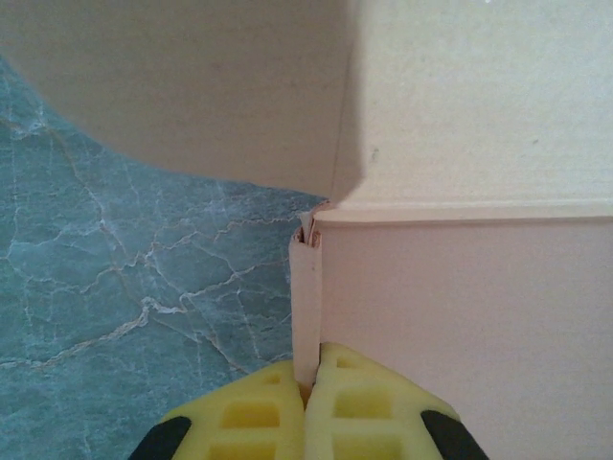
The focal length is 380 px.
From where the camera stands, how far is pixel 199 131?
118 millimetres

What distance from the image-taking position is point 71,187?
0.118m

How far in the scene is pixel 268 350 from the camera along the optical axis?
0.402 feet

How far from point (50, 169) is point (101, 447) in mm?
91

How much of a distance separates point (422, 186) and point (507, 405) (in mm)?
78

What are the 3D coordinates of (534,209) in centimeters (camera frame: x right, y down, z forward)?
(7.5, -0.7, 12.0)

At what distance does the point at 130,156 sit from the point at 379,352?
0.333 feet

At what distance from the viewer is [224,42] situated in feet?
0.381

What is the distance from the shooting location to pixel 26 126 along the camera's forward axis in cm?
11.7

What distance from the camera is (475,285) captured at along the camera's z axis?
0.121 metres

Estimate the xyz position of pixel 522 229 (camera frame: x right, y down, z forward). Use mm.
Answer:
(71, 0, 121)

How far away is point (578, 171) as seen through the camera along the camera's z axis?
120mm

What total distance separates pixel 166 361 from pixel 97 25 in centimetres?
10.8

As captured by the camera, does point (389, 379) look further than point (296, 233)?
No

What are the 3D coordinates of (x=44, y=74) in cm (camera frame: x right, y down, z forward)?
(-8.0, -4.9, 11.6)

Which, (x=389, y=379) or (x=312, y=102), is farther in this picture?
(x=312, y=102)

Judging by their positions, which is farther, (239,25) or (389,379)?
(239,25)

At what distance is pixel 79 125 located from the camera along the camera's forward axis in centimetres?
11.8

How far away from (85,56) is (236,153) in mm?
55

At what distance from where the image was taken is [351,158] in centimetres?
11.9

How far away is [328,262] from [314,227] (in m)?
0.012
